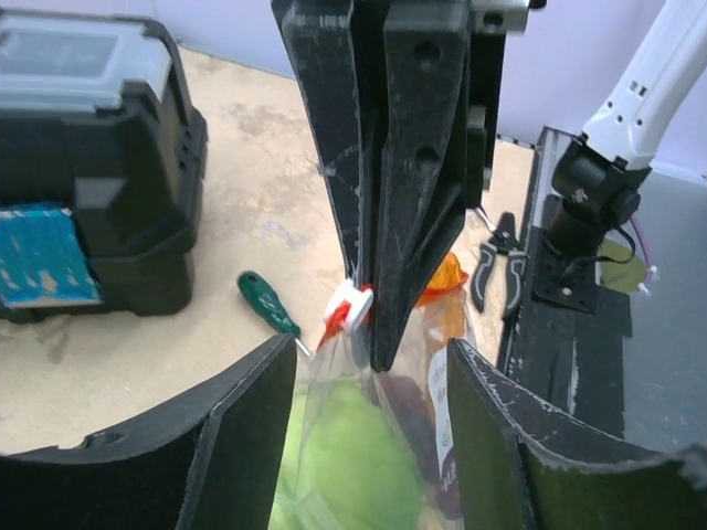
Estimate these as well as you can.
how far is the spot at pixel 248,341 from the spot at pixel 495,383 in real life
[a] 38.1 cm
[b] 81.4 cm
a
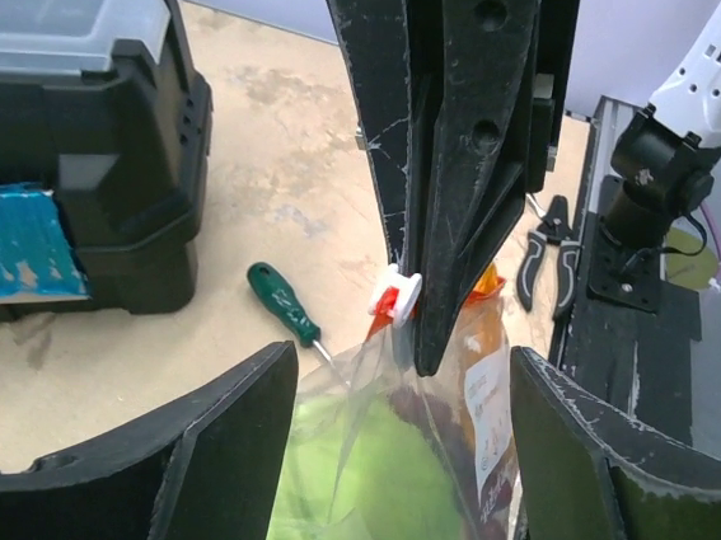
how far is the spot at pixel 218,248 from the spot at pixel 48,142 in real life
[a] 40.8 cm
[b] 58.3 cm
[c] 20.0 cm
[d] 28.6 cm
c
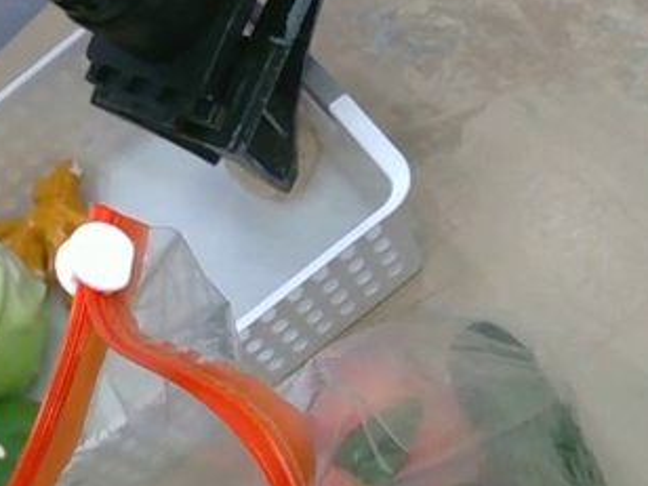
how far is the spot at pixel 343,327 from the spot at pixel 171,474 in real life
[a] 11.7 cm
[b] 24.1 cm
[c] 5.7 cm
a
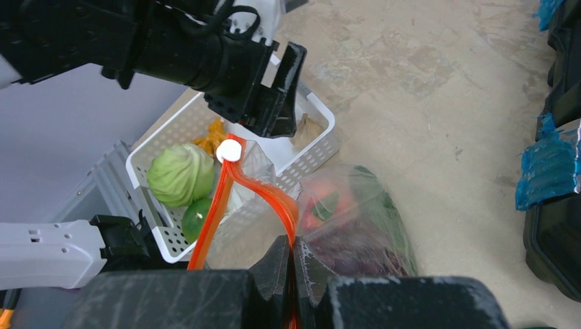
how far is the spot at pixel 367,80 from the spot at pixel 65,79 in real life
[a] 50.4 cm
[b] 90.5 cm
a
